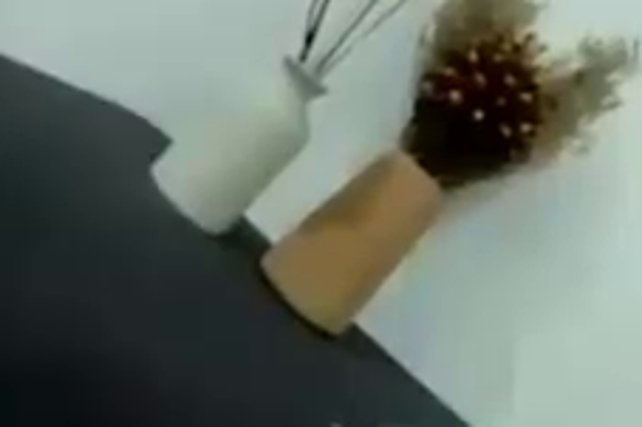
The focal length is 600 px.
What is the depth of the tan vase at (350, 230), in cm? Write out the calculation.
Real size ≈ 7.2 cm
Edge pixels: (324, 204), (392, 272)
Size in pixels = √((392 - 324)² + (272 - 204)²) = 96 px
Distance = focal length · real size / size in pixels = 600 · 7.2 / 96 = 45.0 cm
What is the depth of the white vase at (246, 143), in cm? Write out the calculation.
Real size ≈ 6.6 cm
Edge pixels: (214, 111), (278, 175)
Size in pixels = √((278 - 214)² + (175 - 111)²) = 91 px
Distance = focal length · real size / size in pixels = 600 · 6.6 / 91 = 43.5 cm
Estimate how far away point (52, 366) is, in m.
0.151
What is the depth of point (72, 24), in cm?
60.5
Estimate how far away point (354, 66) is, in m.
0.592
